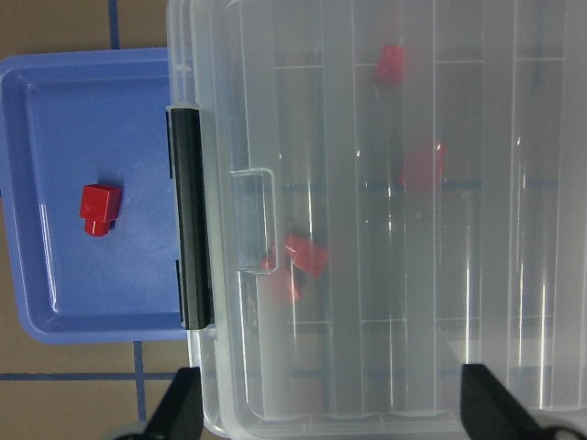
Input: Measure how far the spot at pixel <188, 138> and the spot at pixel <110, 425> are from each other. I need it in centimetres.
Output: roughly 43.2cm
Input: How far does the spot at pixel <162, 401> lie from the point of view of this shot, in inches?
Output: It's about 4.8in away.
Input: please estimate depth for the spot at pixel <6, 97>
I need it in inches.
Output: 18.6in from the camera.
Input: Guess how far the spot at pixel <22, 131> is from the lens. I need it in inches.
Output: The camera is 19.3in from the spot at pixel <22, 131>.
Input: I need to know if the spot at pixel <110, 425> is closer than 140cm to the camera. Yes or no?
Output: Yes.
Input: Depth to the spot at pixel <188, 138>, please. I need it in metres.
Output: Roughly 0.325m.
